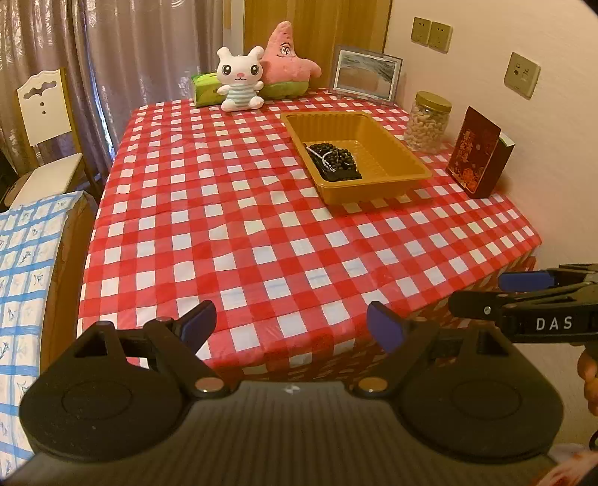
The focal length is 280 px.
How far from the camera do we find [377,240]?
39.5 cm

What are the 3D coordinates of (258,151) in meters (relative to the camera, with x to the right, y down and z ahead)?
(-0.068, -0.175, 0.551)

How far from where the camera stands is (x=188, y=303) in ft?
0.995

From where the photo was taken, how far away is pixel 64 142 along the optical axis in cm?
125.4

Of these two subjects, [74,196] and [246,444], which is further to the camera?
[74,196]

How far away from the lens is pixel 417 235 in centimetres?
40.9

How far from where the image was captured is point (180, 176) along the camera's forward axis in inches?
18.63

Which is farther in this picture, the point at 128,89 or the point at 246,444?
the point at 128,89

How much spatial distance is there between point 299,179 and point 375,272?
22.3cm

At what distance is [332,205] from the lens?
444 millimetres

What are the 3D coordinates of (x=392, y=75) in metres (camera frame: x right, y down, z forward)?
(0.316, -0.506, 0.731)

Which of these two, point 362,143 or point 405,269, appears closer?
point 405,269

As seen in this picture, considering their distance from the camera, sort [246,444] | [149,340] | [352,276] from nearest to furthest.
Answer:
[246,444] → [149,340] → [352,276]

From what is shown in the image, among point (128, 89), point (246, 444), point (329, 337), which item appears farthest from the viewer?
point (128, 89)

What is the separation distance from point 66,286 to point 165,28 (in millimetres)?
1396

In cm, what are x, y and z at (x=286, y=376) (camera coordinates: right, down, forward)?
(-0.6, 16.8, 30.4)

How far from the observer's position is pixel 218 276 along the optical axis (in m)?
0.335

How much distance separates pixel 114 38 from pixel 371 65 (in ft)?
4.583

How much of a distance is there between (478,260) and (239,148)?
50.0 centimetres

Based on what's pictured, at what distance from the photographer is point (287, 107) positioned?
721mm

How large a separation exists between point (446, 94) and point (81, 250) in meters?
1.312

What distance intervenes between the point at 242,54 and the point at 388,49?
510mm

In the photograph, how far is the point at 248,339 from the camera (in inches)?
11.08
